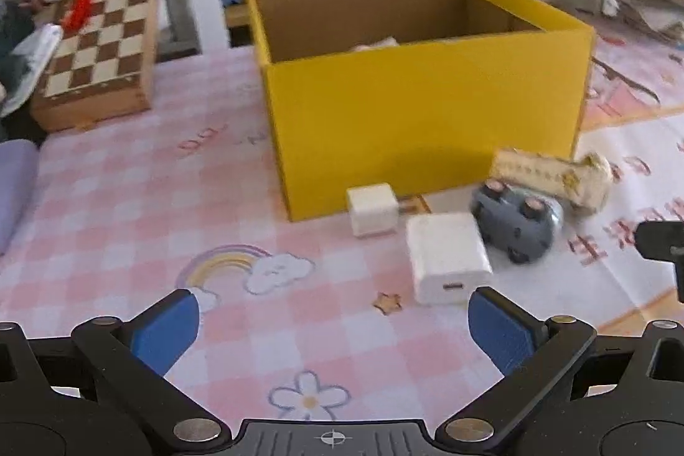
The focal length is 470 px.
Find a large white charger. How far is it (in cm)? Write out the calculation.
Pixel: (449, 258)
Opposite edges: (409, 264), (486, 252)
Size in the image = √((486 - 409)² + (264 - 252)²) = 78 px
True size ≈ 4.5 cm
Distance from the camera = focal length × true size / size in the image = 470 × 4.5 / 78 = 27.1 cm
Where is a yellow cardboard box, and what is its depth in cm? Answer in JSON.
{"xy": [421, 101], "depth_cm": 29.0}
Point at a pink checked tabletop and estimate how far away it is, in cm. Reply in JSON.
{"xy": [116, 225], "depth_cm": 33.7}
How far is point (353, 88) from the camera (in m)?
0.28
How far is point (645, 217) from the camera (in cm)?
29.4
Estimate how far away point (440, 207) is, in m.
0.33
